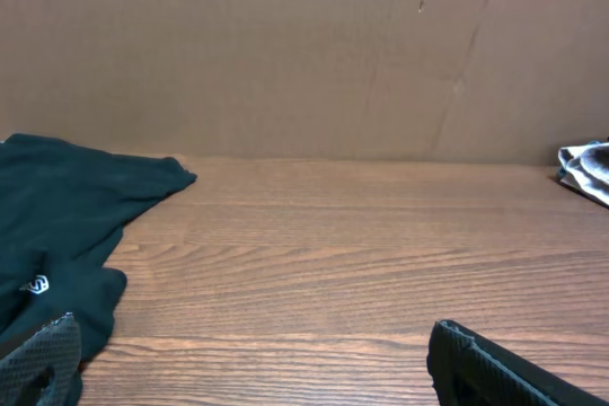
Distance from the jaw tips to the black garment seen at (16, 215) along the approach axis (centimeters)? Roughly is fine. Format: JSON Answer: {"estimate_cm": 27}
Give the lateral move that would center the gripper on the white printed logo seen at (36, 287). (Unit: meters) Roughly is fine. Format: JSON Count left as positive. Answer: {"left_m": 0.18}
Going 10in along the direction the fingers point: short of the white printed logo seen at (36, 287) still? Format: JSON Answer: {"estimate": false}
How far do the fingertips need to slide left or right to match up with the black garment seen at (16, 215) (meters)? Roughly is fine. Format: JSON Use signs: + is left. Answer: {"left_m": 0.26}
